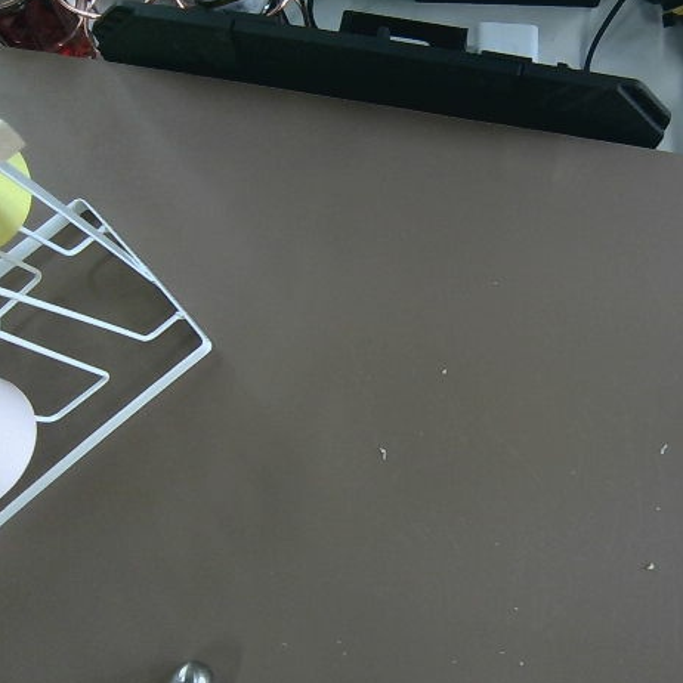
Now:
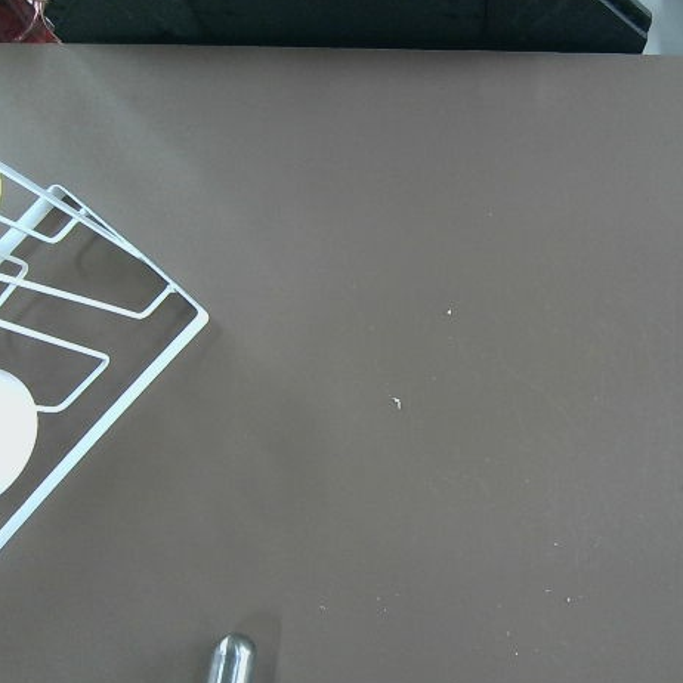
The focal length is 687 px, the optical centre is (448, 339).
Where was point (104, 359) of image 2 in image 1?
[103, 376]
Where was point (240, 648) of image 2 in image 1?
[198, 676]
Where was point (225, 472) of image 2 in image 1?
[208, 500]
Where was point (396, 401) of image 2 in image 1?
[383, 451]
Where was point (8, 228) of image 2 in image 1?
[24, 236]
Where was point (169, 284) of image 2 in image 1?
[178, 311]
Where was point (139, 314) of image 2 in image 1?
[144, 336]
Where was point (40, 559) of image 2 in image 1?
[15, 563]
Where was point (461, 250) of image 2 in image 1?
[463, 314]
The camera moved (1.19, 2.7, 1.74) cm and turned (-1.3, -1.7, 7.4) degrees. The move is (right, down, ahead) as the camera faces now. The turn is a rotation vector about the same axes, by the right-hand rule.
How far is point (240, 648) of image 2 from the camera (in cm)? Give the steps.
Match in image 1: (198, 676)
Lens distortion: small
With the camera's turn undone = (198, 676) rotated by (1.3, 1.7, -7.4) degrees = (267, 681)
Disparity in y = 681 - 648 = 33 px
Pixels from centre = 681 - 339 = 342 px
Depth = (focal length * move down - pixels from centre * move ahead) / disparity = (687 * 2.7 - 342 * 1.74) / 33 = (1854.9 - 595.08) / 33 = 1259.82 / 33 = 38.2 cm
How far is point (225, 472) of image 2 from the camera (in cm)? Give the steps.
Match in image 1: (208, 500)
Lens distortion: small
With the camera's turn undone = (208, 500) rotated by (1.3, 1.7, -7.4) degrees = (253, 510)
Disparity in y = 510 - 472 = 38 px
Pixels from centre = 510 - 339 = 171 px
Depth = (focal length * move down - pixels from centre * move ahead) / disparity = (687 * 2.7 - 171 * 1.74) / 38 = (1854.9 - 297.54) / 38 = 1557.36 / 38 = 41.0 cm
